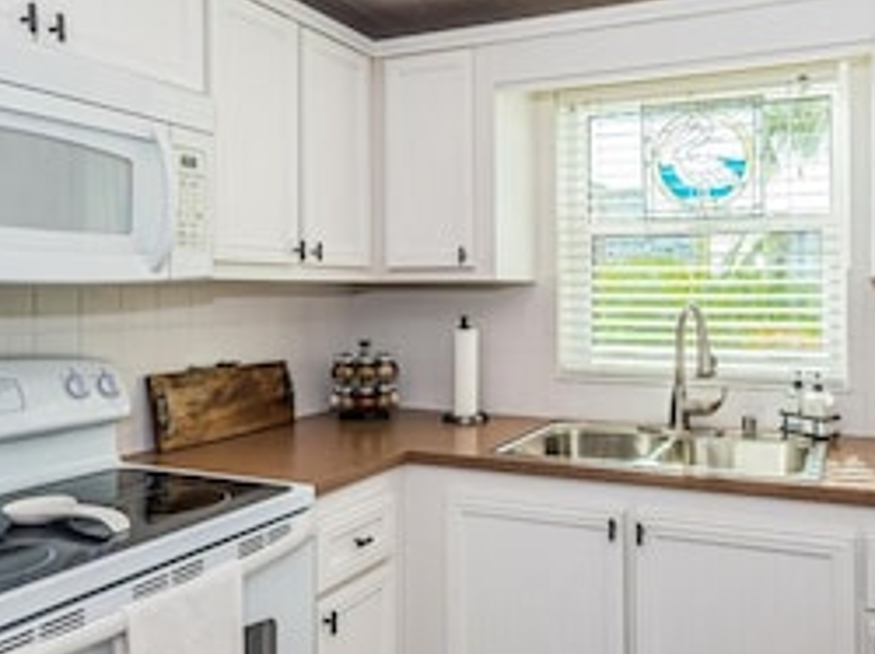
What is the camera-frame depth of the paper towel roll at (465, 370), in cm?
277.7
